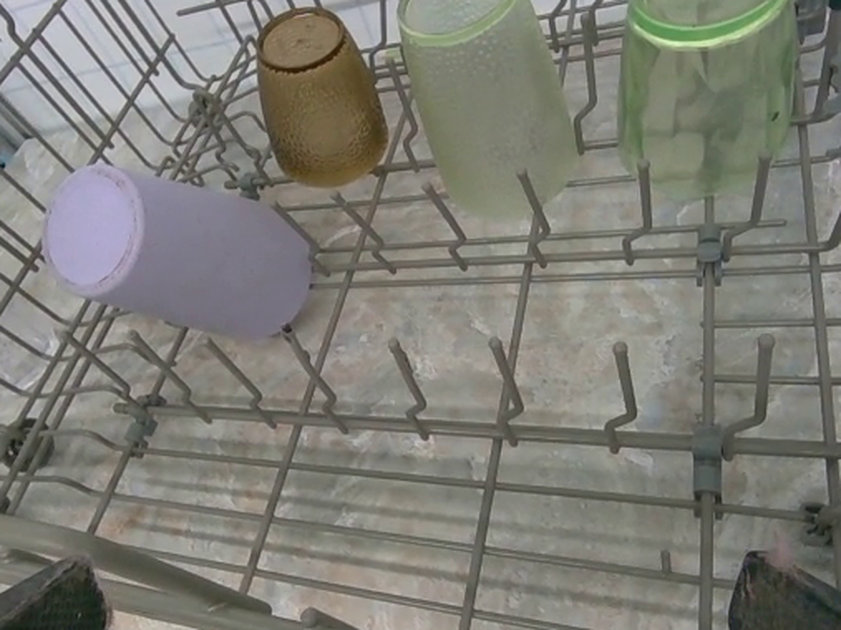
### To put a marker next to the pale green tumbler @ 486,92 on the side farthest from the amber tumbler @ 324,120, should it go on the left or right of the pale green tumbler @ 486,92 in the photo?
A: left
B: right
B

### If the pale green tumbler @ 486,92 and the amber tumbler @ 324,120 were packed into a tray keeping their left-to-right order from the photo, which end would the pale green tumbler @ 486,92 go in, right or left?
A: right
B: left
A

